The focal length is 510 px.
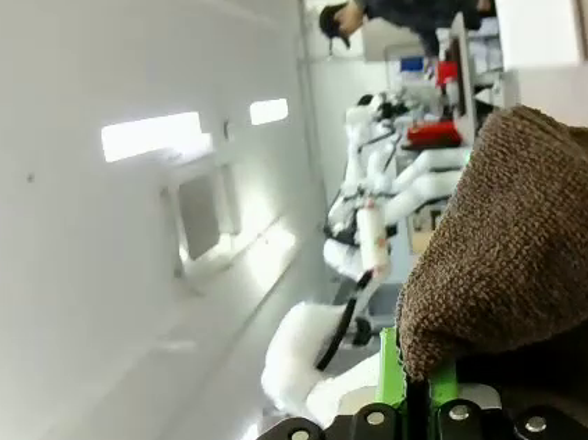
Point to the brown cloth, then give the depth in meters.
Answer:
(574,264), 0.094 meters

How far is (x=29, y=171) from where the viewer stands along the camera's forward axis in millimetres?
1899

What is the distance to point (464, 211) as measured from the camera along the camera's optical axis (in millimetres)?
111

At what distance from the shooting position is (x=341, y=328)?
1140mm

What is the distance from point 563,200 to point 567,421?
0.149 ft

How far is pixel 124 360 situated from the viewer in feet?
7.880

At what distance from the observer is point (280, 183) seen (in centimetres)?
487.1

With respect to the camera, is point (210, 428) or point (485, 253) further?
point (210, 428)

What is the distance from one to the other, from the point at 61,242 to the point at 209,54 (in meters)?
2.026

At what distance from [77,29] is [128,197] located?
35.52 inches

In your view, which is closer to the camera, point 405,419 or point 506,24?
point 405,419

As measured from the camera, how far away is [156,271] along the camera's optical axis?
276.2cm

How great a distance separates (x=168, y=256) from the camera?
2.909 metres

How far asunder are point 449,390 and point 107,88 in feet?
8.613

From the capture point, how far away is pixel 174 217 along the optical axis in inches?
118.28

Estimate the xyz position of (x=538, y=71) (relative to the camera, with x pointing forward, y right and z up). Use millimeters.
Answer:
(771, 416, 253)

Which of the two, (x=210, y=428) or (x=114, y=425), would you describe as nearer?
(x=114, y=425)

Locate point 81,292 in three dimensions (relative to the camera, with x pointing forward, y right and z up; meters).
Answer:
(2.156, -0.966, -0.329)
